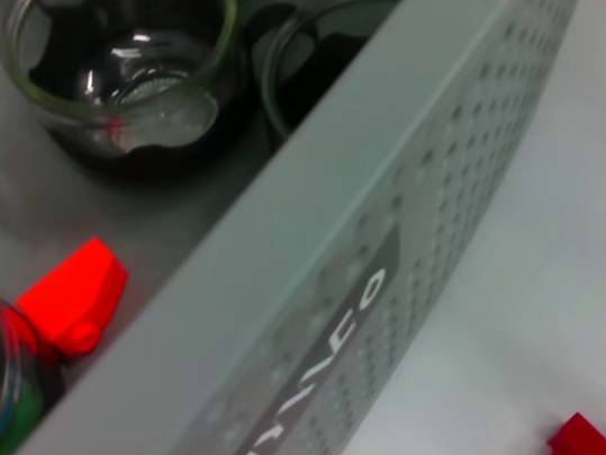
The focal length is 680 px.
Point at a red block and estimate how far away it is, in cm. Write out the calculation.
Location: (71, 305)
Endpoints: (42, 335), (123, 266)
Size in pixels = sqrt((123 - 42)^2 + (335 - 266)^2) = 106 px
Physical size: about 3.3 cm
Depth = focal length * physical size / size in pixels = 680 * 3.3 / 106 = 21.2 cm
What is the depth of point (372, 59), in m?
0.072
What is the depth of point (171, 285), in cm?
6.2
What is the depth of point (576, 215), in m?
0.238
